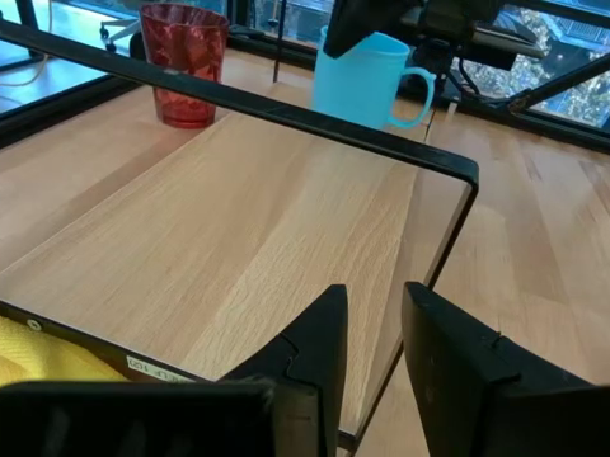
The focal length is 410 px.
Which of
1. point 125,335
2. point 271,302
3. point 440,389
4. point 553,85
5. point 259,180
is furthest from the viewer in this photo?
point 553,85

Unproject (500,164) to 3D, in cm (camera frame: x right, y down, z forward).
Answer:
(26.5, -8.7, 54.2)

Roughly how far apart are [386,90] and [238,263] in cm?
25.2

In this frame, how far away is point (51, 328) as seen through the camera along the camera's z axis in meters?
0.205

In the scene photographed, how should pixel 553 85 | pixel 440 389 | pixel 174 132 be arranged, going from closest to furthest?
1. pixel 440 389
2. pixel 174 132
3. pixel 553 85

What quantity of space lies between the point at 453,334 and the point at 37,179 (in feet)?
1.265

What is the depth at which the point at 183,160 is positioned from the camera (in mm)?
340

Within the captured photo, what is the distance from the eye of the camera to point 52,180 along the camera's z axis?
1.183 feet

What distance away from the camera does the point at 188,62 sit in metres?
0.442

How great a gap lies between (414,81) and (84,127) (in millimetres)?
489

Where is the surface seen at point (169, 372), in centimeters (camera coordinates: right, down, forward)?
(-6.2, 6.6, 19.2)

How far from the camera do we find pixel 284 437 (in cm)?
4.2

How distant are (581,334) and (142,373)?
1.028 ft

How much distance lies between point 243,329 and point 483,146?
498mm

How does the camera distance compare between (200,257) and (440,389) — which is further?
(200,257)

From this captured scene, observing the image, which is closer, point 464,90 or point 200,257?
point 200,257

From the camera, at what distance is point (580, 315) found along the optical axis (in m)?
0.324

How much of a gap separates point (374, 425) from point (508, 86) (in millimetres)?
731

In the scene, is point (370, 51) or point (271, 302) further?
point (370, 51)

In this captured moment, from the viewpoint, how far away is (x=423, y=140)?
1.821 feet

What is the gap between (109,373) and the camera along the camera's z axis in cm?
19.9

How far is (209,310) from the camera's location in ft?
0.734

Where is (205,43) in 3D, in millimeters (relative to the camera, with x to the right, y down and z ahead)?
(-103, -193, 437)
